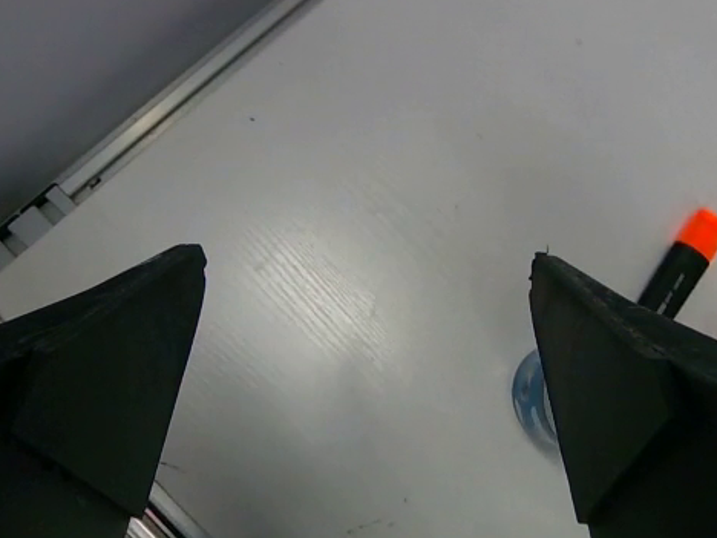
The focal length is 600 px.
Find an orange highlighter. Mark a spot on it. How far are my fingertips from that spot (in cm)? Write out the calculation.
Where the fingertips would meet: pixel (362, 264), depth ≈ 14.9 cm
Orange highlighter: pixel (688, 256), depth ≈ 40.3 cm
Ahead = object depth − fingertip depth = 40.3 − 14.9 = 25.4 cm
Right of the fingertips ≈ 20.9 cm
Down from the fingertips ≈ 2.4 cm
Straight-line distance = √(ahead² + right² + down²) = √(25.4² + 20.9² + 2.4²) = 33.0 cm
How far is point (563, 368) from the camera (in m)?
0.119
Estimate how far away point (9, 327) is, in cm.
9.2
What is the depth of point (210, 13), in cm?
42.1
